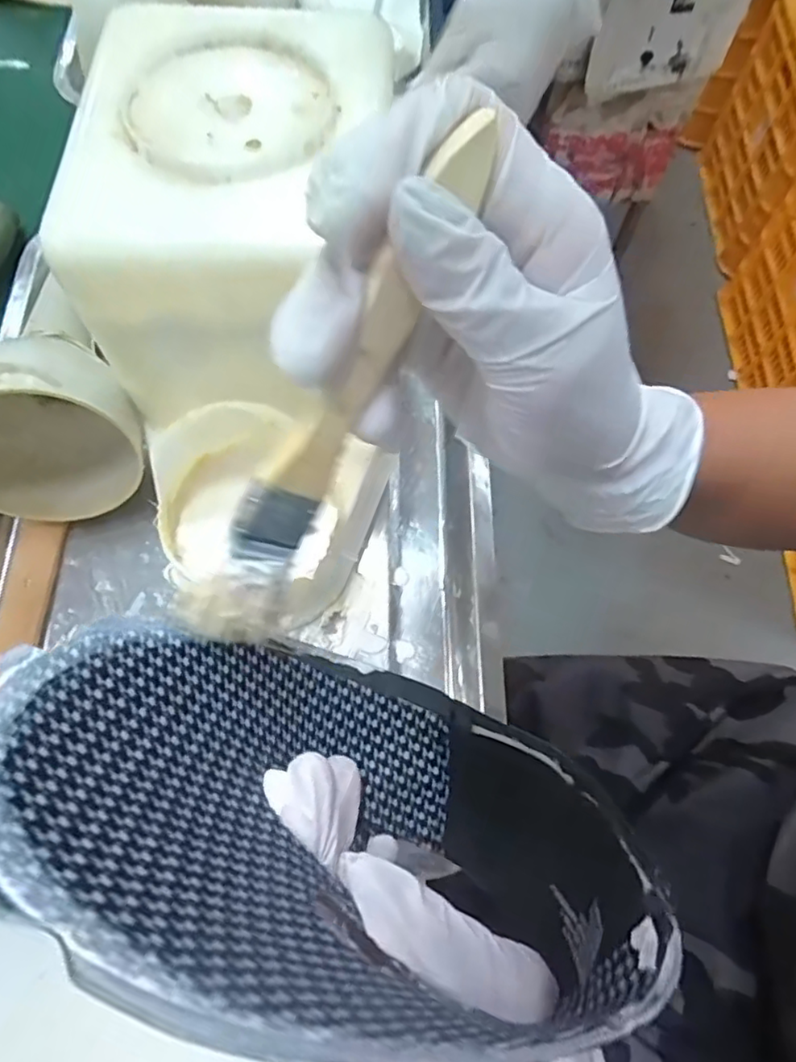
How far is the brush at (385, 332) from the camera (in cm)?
16.2
